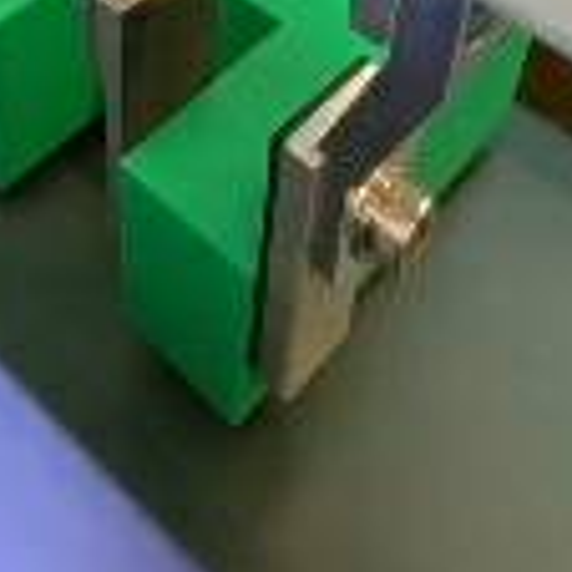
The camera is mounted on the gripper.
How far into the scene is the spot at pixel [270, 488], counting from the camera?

The spot at pixel [270, 488] appears at a camera distance of 15.0 centimetres.

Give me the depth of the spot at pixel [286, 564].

Looking through the camera, the spot at pixel [286, 564] is about 14.1 centimetres away.

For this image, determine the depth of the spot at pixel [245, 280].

From the viewpoint of this photo, the spot at pixel [245, 280] is 13.4 centimetres away.

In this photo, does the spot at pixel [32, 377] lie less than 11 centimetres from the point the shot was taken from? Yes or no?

No.

